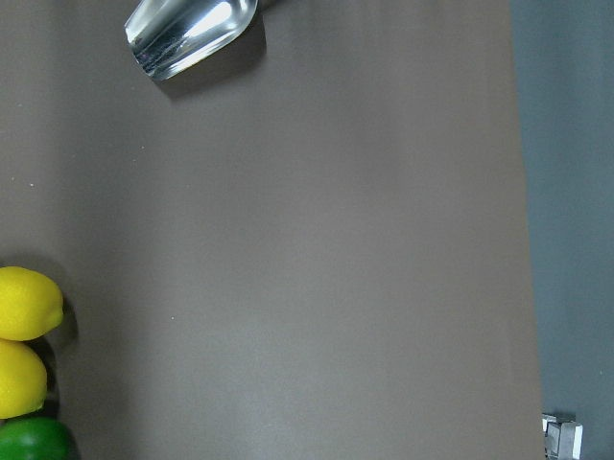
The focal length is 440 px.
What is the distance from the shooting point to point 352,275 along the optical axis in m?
0.473

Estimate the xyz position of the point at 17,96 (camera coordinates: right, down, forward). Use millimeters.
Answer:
(-298, -136, 453)

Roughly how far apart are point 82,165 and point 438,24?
1.339 ft

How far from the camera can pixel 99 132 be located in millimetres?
458

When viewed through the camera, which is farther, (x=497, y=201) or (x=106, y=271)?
(x=497, y=201)

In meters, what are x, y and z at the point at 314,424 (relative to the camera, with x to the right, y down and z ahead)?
(0.006, 0.206, 0.467)

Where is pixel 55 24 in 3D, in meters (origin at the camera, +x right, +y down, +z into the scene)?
(-0.262, -0.212, 0.457)

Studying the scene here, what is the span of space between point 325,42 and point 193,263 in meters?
0.274

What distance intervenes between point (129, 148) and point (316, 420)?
1.134ft

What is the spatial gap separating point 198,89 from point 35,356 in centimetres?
30.8

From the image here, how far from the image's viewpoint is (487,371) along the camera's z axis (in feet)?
1.579

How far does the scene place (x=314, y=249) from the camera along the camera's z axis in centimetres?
47.1

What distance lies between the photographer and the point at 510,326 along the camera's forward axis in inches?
19.06

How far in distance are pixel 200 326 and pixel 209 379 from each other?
5.6 centimetres

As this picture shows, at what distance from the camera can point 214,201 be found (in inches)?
18.30

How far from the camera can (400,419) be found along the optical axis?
18.66 inches

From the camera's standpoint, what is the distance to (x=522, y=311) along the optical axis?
1.592ft

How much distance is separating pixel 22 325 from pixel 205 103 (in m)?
0.274

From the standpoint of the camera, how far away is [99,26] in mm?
460
